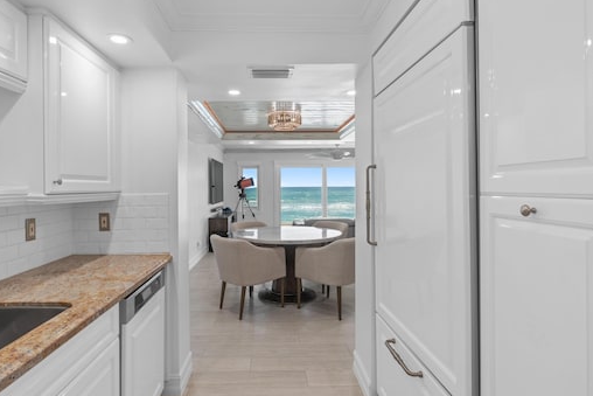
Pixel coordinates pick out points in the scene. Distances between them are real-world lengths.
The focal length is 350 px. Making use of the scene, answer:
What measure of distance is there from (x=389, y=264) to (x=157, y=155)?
5.17ft

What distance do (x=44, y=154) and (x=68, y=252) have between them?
37.0 inches

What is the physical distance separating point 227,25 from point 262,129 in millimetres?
4517

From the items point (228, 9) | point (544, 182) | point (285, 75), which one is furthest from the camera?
point (285, 75)

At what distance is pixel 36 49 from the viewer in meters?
1.50

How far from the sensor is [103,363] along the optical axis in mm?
1399

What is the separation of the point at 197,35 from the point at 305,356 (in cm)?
250

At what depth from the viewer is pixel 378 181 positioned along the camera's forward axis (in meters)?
1.99

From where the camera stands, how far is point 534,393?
97 centimetres

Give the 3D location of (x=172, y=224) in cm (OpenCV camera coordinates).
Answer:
(-82, 18, 228)

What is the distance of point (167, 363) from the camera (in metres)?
2.30

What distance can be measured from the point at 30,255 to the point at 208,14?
1.69 metres

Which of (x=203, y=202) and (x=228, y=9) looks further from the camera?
(x=203, y=202)

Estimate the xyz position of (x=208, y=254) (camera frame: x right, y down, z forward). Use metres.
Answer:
(-1.76, 1.11, 6.93)

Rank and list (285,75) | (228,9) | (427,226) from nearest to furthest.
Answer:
(427,226) → (228,9) → (285,75)

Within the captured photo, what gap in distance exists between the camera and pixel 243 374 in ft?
8.51

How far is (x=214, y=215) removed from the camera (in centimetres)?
757

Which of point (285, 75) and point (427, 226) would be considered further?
point (285, 75)

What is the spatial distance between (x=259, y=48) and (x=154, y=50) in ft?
2.08

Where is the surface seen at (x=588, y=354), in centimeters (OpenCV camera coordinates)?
(62, 33, 80)

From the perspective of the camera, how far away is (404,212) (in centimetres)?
166

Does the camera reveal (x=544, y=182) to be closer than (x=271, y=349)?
Yes

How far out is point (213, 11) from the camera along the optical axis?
202 cm
